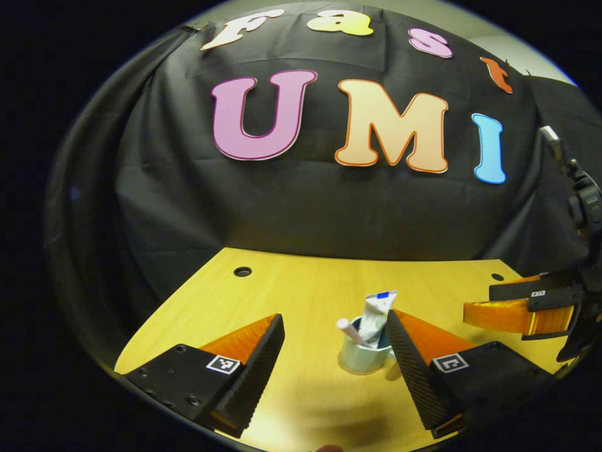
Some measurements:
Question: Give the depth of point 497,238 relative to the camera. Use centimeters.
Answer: around 54.7 centimeters

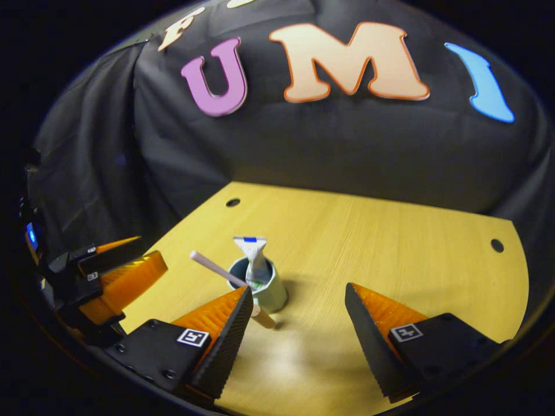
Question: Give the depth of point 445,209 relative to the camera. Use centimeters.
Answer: around 35.7 centimeters

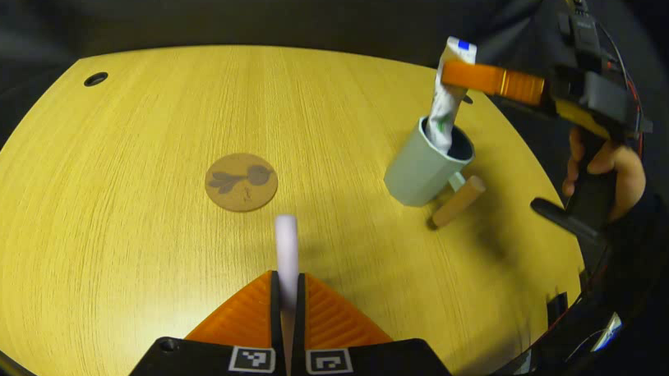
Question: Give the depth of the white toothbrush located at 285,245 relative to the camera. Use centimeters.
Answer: around 13.3 centimeters

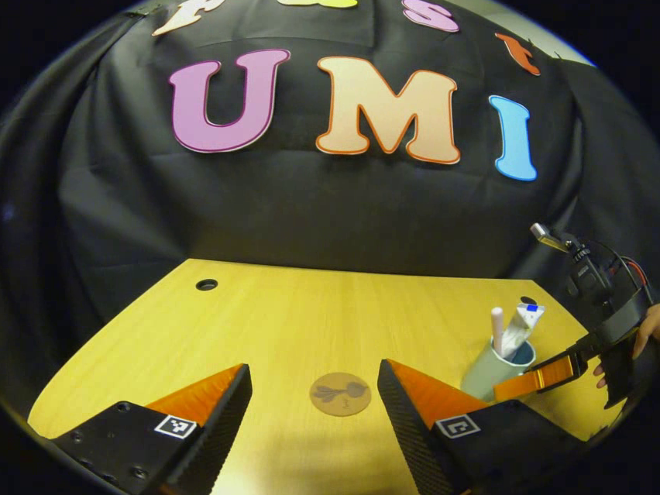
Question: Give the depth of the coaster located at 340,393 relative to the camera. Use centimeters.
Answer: around 29.4 centimeters

